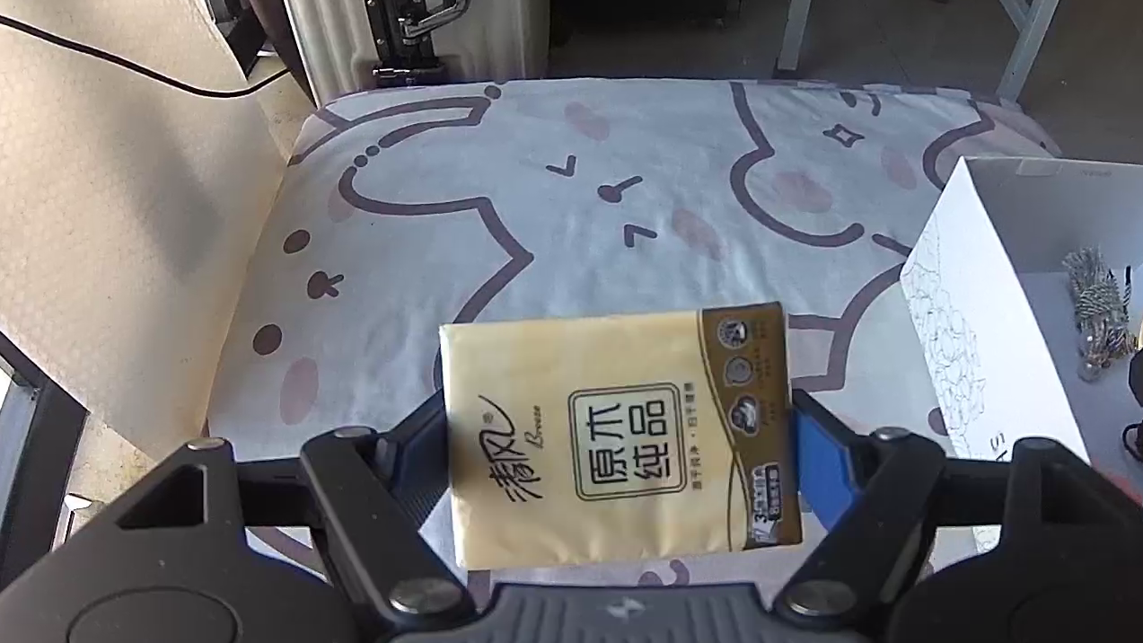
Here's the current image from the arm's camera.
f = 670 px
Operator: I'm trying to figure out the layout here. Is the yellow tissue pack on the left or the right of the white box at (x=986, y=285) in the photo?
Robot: left
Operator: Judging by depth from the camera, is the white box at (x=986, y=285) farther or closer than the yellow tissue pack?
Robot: farther
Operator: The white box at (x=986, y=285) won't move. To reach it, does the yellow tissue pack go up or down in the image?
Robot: up
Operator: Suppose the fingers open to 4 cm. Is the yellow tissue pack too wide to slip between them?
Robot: Yes.
